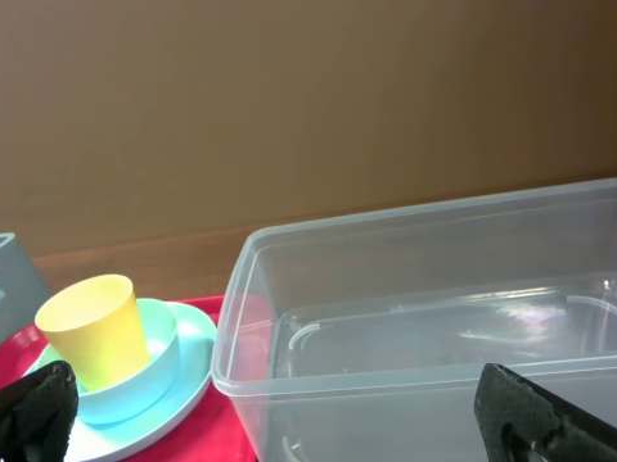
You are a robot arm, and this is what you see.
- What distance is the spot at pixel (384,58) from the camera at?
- 0.537 meters
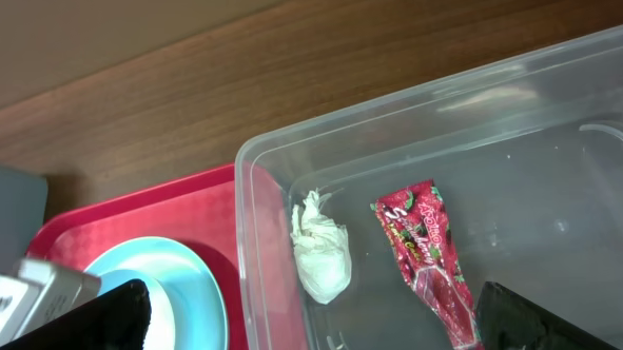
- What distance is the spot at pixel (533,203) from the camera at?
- 0.273 meters
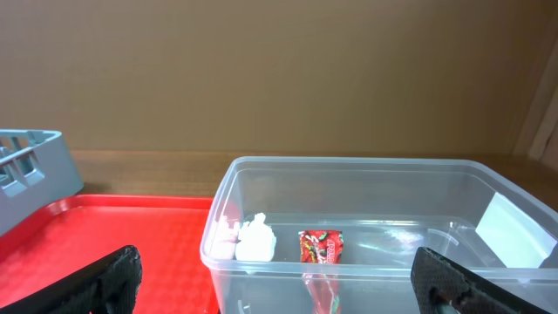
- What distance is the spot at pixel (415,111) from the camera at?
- 0.592 meters
